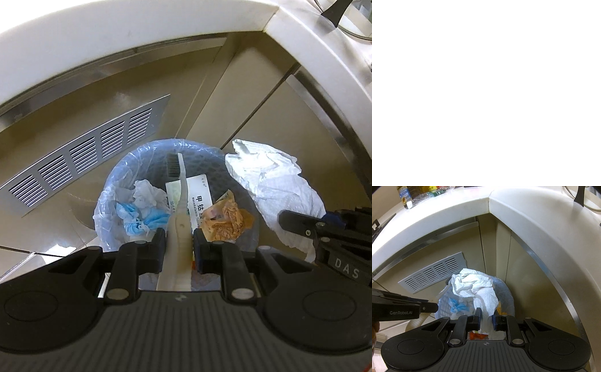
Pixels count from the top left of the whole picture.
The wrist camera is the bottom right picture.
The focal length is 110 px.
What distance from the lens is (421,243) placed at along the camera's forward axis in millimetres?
207

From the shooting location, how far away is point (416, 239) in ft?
0.565

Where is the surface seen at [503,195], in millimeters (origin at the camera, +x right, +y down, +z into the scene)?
(41, -184, 161)

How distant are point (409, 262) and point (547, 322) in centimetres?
35.0

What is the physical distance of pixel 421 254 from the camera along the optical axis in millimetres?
233

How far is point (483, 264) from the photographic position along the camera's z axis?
358 millimetres

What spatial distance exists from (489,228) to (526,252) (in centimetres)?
13.0

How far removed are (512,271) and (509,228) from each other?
11.4 cm

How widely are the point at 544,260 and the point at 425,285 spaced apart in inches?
13.67

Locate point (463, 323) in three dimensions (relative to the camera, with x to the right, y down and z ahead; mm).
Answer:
(-16, 31, 81)

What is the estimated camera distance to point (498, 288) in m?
0.340

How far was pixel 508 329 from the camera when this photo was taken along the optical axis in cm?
7.2

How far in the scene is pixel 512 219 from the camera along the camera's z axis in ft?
0.422

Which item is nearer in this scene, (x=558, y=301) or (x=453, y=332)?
(x=453, y=332)

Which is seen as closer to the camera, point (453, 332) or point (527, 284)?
point (453, 332)

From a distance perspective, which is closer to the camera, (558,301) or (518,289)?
(558,301)

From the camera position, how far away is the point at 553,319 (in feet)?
0.490
